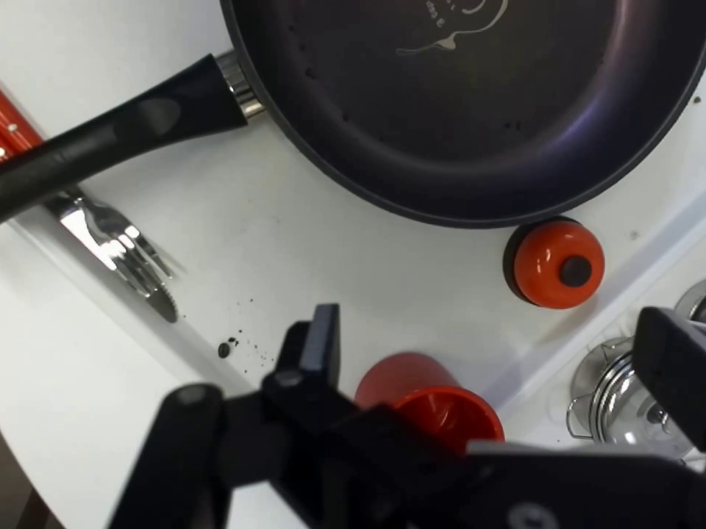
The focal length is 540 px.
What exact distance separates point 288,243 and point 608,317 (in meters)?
0.246

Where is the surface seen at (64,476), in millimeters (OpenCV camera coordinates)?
(-202, 149, 393)

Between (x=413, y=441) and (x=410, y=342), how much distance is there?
313mm

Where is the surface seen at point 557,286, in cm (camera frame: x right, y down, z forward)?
(13.7, 1.5, 35.5)

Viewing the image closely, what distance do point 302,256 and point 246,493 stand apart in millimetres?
184

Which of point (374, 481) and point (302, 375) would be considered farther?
point (302, 375)

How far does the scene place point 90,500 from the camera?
0.398m

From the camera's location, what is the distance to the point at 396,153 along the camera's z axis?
0.361m

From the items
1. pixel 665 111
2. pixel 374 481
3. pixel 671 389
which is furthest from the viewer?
pixel 665 111

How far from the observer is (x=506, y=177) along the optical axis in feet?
1.193

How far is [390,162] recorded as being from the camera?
0.360 metres

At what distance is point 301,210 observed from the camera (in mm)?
373

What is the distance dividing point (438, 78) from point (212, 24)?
0.147m

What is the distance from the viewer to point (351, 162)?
0.339 m

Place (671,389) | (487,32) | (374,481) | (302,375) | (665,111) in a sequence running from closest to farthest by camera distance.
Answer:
(374,481) < (302,375) < (671,389) < (665,111) < (487,32)

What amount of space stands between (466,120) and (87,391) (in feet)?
1.050

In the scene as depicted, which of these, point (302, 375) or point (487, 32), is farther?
point (487, 32)

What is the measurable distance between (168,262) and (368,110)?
0.167 metres

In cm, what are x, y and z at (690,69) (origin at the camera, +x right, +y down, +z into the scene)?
(20.3, -11.8, 31.4)

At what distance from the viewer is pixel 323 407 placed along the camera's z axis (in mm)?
106

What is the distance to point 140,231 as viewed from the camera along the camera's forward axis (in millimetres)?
364

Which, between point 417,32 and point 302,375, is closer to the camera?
point 302,375

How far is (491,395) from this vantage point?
0.412 meters
